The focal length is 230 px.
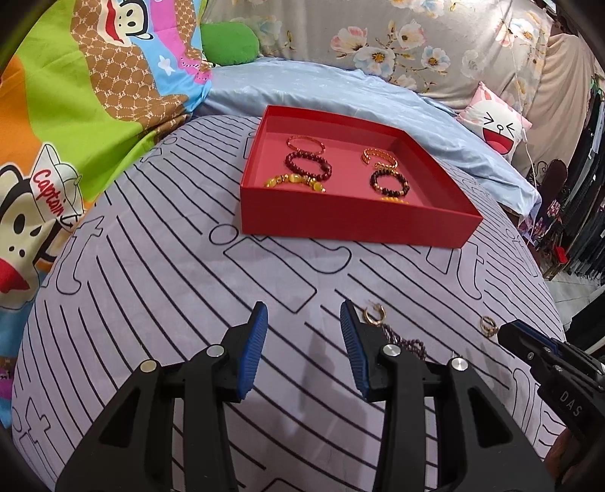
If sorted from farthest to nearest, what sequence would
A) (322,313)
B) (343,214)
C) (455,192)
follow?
(455,192) → (343,214) → (322,313)

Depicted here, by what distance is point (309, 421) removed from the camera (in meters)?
0.108

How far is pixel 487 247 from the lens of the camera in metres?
0.246

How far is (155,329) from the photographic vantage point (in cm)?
12.6

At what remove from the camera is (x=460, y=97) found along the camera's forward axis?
0.896m

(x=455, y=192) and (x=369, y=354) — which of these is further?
(x=455, y=192)

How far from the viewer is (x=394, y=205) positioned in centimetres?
17.4

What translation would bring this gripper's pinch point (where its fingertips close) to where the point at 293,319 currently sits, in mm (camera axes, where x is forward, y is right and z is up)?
(22, -6, -15)

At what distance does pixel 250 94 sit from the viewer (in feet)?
1.417

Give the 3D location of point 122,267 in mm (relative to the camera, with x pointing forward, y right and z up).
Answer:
(148, -149, -18)

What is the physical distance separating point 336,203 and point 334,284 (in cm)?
6.2

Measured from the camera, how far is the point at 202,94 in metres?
0.402

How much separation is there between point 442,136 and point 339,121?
1.191 ft

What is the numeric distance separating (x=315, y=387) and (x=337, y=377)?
0.62 inches

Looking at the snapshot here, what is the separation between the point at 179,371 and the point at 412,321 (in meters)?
0.164

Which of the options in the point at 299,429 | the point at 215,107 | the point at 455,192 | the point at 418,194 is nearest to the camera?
the point at 299,429

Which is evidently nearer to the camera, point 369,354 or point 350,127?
point 369,354

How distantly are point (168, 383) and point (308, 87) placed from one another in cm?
66.7

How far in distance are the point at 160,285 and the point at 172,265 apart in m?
0.020

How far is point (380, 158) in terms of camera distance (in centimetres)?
34.7

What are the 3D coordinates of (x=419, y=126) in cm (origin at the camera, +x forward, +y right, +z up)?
(49.1, 30.3, 30.8)

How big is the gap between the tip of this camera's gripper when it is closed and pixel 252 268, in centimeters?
6.0

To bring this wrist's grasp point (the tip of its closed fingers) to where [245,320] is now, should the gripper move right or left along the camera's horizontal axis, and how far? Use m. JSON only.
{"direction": "left", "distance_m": 0.038}

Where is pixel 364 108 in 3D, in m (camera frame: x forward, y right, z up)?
(0.464, 0.144, 0.322)

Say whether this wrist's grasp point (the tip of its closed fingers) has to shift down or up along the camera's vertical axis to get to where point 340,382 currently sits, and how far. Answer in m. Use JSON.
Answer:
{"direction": "down", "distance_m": 0.051}

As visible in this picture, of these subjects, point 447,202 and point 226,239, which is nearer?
point 226,239

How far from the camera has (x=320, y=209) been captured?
0.175 meters
